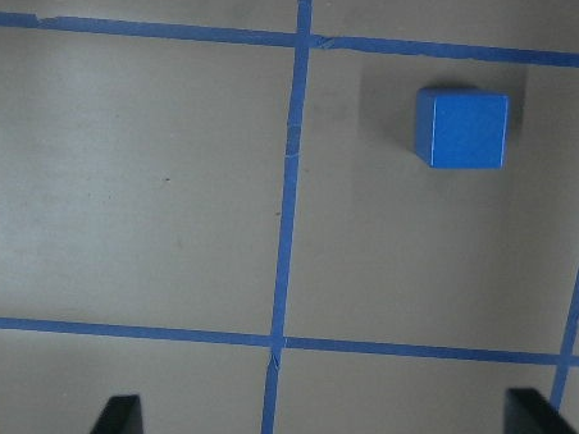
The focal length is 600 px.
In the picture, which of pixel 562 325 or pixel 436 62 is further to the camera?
pixel 562 325

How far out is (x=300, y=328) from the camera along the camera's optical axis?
48.9 centimetres

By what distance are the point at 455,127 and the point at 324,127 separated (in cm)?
9.7

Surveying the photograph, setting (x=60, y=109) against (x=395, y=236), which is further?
(x=395, y=236)

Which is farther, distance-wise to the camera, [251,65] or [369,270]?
[369,270]

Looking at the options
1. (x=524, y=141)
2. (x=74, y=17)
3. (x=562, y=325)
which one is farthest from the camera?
(x=562, y=325)

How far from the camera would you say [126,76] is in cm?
42.8

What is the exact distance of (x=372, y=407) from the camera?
511mm

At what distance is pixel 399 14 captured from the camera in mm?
420

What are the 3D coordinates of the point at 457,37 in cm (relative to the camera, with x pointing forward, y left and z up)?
(42.6, -12.1, 12.9)

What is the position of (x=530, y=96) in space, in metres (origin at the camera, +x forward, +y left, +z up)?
(0.439, -0.177, 0.089)

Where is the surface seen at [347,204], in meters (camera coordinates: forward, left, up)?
(0.460, -0.045, 0.010)

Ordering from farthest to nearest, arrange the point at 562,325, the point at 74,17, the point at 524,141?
the point at 562,325 → the point at 524,141 → the point at 74,17

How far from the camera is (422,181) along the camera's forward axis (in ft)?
1.495

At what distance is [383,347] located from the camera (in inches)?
19.52

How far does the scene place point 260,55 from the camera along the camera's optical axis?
0.426m

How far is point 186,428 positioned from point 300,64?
0.318 m

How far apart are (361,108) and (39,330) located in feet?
1.035

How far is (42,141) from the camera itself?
441 millimetres

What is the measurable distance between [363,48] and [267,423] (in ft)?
1.044

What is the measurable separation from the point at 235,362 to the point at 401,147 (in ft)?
0.725

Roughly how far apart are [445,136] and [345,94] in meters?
0.083

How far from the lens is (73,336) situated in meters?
0.488
